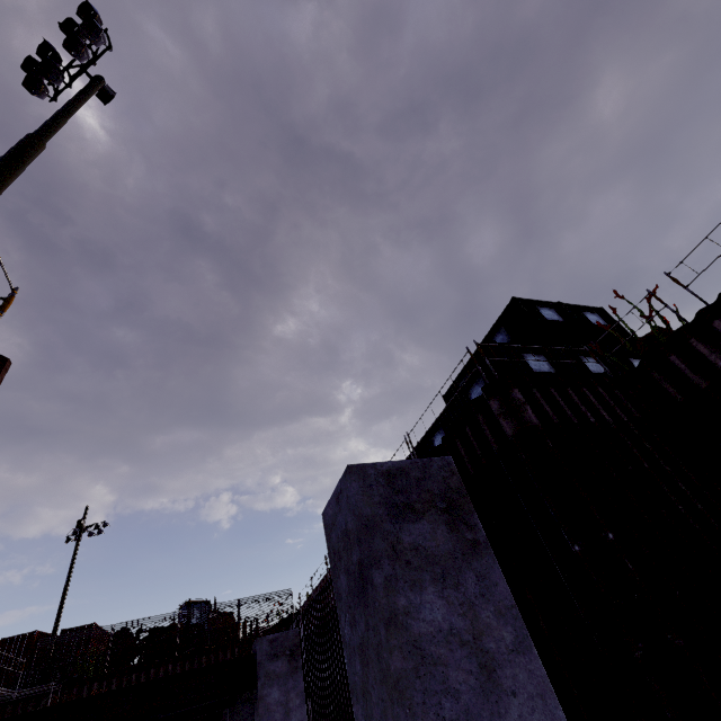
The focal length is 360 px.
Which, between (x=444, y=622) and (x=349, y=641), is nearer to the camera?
(x=444, y=622)

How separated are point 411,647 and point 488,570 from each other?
0.49 m

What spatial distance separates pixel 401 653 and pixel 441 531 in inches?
20.0

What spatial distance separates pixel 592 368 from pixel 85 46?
17485mm

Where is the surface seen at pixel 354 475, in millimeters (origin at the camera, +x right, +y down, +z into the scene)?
(-30, 556, 1734)

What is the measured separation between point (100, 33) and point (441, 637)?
14.8m

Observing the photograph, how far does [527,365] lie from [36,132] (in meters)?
13.1

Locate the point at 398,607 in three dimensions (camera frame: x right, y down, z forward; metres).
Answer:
(0.15, 0.96, 1.40)

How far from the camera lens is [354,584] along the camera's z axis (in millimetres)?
1638

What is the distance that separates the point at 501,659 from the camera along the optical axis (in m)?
1.38

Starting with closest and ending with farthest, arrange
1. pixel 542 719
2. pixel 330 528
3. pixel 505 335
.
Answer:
pixel 542 719, pixel 330 528, pixel 505 335

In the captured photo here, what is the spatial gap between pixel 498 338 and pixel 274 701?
41.8 feet

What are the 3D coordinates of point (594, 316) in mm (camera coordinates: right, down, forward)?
(9473, -1803, 14609)

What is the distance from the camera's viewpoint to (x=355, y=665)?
1598mm

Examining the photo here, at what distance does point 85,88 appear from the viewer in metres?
10.0

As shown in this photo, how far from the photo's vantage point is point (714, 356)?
7.24 metres

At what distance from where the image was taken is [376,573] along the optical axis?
1.46 meters

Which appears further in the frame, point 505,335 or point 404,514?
point 505,335

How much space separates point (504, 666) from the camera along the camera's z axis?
4.47 ft

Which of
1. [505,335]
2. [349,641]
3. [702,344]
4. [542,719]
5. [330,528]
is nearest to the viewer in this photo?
[542,719]

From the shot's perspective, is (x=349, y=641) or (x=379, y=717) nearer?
(x=379, y=717)

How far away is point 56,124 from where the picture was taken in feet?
26.9

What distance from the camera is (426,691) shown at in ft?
4.08
